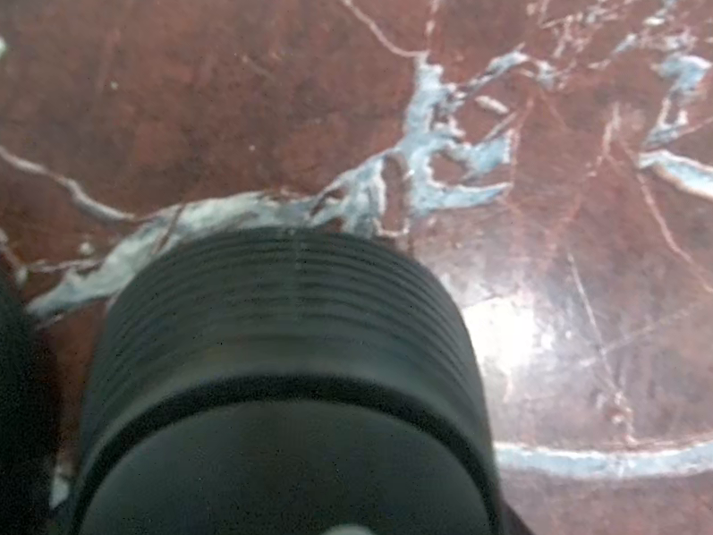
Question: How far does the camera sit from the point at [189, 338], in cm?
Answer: Around 7.3 centimetres.

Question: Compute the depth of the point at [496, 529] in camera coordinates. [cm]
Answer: Around 8.0 centimetres.

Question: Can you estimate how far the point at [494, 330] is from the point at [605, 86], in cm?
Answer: Around 4.1 centimetres.

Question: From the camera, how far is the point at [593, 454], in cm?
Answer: Around 11.6 centimetres.

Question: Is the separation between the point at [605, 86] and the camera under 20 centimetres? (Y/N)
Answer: Y.

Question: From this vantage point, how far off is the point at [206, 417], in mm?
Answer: Around 68 millimetres.

